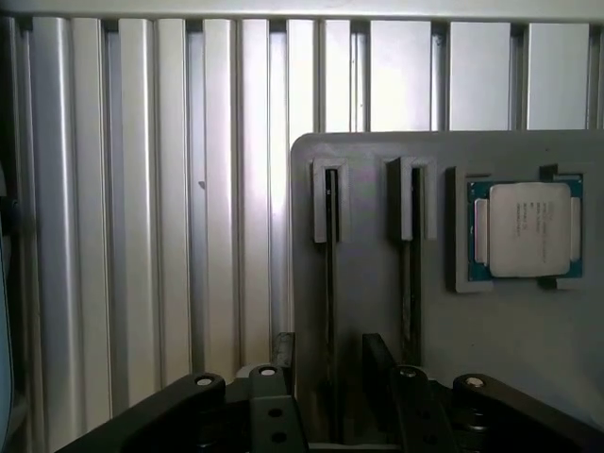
The camera is separated from the point at (x=181, y=234) by 7 inches.
The flat grey plastic holder plate @ (x=528, y=364) sits 7 inches from the camera.
Between the raised grey end-block @ (x=321, y=202) and the silver aluminium table @ (x=179, y=237), the one that comes first in depth is the raised grey end-block.
The distance from the camera to the square silver-lidded processor @ (x=528, y=228) comes out to 7 inches.
The range from the camera to the ram @ (x=330, y=284) is 7 inches.
A straight line from the square silver-lidded processor @ (x=528, y=228) to the silver aluminium table @ (x=179, y=237) would be 6 inches long.
Along the camera's viewing axis, the point at (x=176, y=67) is 7 inches out.
The scene depth at the point at (x=498, y=28) is 7 inches.
